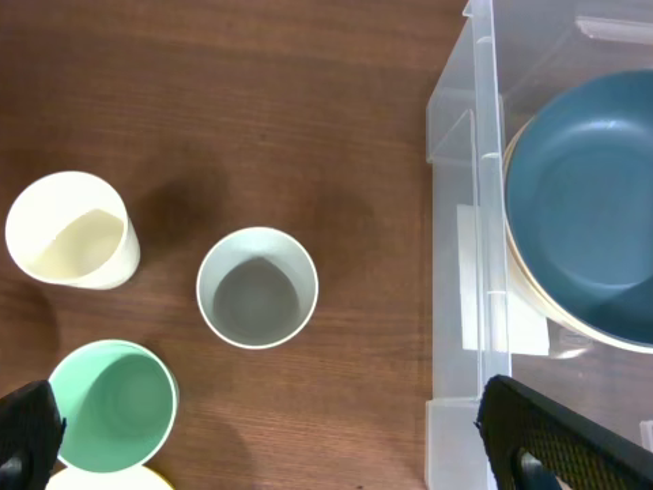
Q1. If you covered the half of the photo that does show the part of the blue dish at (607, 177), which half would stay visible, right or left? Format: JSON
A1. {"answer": "left"}

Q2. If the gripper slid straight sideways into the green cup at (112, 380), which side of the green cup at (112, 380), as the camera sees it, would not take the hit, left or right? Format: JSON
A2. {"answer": "left"}

